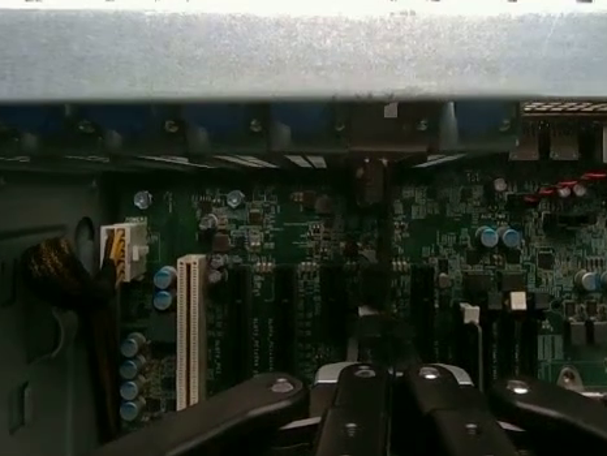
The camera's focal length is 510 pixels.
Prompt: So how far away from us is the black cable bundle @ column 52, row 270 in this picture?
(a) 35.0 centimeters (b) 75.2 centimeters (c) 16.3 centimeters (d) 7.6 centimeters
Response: c

